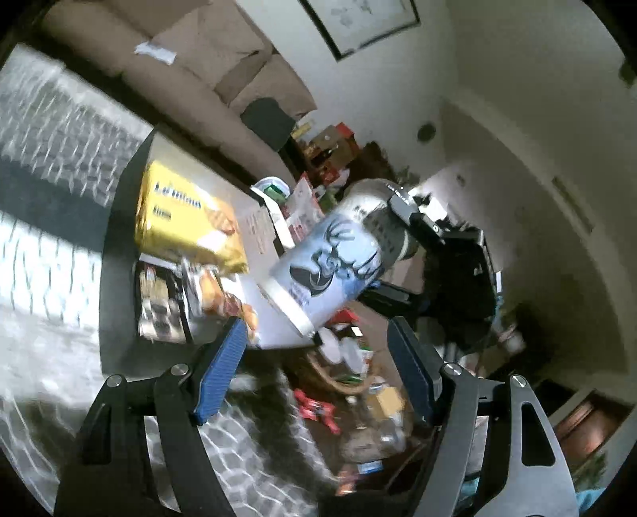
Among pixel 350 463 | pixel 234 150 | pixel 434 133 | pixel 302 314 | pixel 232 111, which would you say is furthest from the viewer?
pixel 434 133

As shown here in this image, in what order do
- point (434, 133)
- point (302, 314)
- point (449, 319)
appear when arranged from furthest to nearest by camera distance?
point (434, 133), point (449, 319), point (302, 314)

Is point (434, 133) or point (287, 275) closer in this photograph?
point (287, 275)

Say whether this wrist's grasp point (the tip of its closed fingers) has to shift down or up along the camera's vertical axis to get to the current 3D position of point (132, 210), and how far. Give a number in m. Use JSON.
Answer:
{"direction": "up", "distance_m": 0.081}

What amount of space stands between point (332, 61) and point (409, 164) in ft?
6.278

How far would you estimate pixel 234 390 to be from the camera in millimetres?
302

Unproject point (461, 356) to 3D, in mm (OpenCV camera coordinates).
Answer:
(121, 82, 168)

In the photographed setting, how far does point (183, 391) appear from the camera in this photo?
6.6 centimetres

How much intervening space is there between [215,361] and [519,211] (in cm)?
337.8

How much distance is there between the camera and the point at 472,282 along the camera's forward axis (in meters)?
0.161

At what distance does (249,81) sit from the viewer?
4.088ft

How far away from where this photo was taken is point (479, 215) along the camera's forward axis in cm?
297.3

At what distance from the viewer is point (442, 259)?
16.5 cm

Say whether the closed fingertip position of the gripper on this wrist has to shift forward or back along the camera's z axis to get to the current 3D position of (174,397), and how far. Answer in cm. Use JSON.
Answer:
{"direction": "back", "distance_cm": 7.0}

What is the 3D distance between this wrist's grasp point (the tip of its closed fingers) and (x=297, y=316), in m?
0.031

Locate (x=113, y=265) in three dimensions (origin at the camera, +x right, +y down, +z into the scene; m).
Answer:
(-0.254, 0.010, 0.233)

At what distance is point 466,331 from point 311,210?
481 millimetres

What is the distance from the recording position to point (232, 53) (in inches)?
39.68

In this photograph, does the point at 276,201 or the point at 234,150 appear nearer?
the point at 276,201

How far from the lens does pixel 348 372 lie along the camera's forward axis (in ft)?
1.536

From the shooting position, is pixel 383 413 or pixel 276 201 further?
pixel 276 201

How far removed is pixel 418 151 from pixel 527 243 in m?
1.915

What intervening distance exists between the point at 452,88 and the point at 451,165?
1191 millimetres

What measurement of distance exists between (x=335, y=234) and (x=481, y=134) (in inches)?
124.16

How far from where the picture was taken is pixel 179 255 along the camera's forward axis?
32.7 centimetres

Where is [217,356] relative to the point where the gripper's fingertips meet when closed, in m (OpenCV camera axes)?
(-0.038, 0.004, -0.045)

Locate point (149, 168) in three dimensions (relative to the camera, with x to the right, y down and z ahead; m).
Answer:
(-0.267, -0.144, 0.310)
